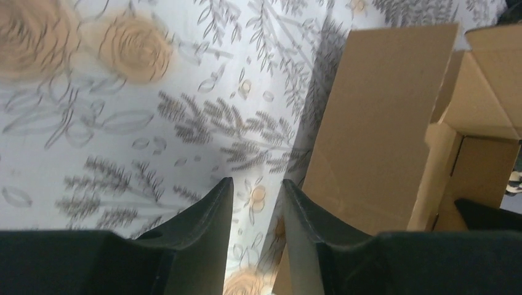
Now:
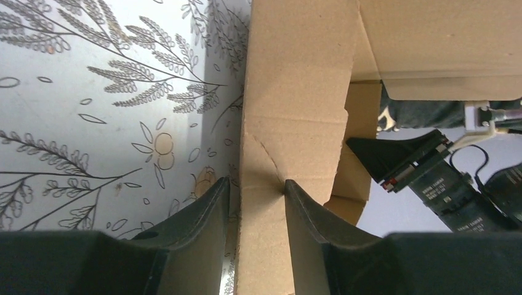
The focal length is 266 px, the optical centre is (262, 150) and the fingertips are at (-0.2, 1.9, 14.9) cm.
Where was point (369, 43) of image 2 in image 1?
[496, 98]
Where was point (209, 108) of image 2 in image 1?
[299, 168]
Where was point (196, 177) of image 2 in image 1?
[279, 218]
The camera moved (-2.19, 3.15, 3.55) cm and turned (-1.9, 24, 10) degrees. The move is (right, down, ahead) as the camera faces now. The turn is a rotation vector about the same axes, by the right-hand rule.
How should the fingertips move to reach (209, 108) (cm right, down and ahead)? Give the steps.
Same point in image 1: (299, 168)
Lens distortion: small
Without the rotation = (299, 168) rotated by (1.9, -24, -10) degrees = (188, 163)
Shift in y = 163 - 108 = 55 px
Pixels from centre = 163 - 150 = 13 px
Depth = (focal length · move down - pixels from centre · move ahead) / shift = (266 · 3.15 - 13 · 3.55) / 55 = (837.9 - 46.15) / 55 = 791.75 / 55 = 14.4 cm
Right of the camera = (x - centre x) · depth / focal length = (209 - 262) · 14.4 / 266 = -2.9 cm
Down from the camera = (y - centre y) · depth / focal length = (108 - 150) · 14.4 / 266 = -2.3 cm
Offset = (right, down, depth) - fingertips = (-2.9, -2.3, 14.4) - (-0.2, 1.9, 14.9) = (-2.7, -4.2, -0.5) cm
Between the fingers? no
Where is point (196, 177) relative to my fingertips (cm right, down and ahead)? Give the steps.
Same point in image 1: (279, 218)
Lens distortion: small
Without the rotation = (279, 218) rotated by (1.9, -24, -10) degrees = (176, 218)
Shift in y = 218 - 177 = 41 px
Pixels from centre = 218 - 150 = 68 px
Depth = (focal length · move down - pixels from centre · move ahead) / shift = (266 · 3.15 - 68 · 3.55) / 41 = (837.9 - 241.4) / 41 = 596.5 / 41 = 14.5 cm
Right of the camera = (x - centre x) · depth / focal length = (196 - 262) · 14.5 / 266 = -3.6 cm
Down from the camera = (y - centre y) · depth / focal length = (177 - 150) · 14.5 / 266 = 1.5 cm
Offset = (right, down, depth) - fingertips = (-3.6, 1.5, 14.5) - (-0.2, 1.9, 14.9) = (-3.4, -0.4, -0.4) cm
Between the fingers? maybe
